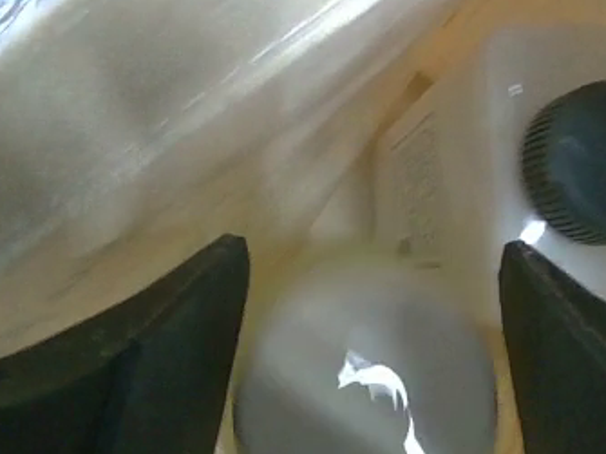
How far is it, along the gripper's heading, from the fingertips to the white rectangular bottle at (587, 158) in centimeters?
=> 1.6 cm
Relative to the hand, does the white rectangular bottle at (587, 158) fall on the left or right?
=> right
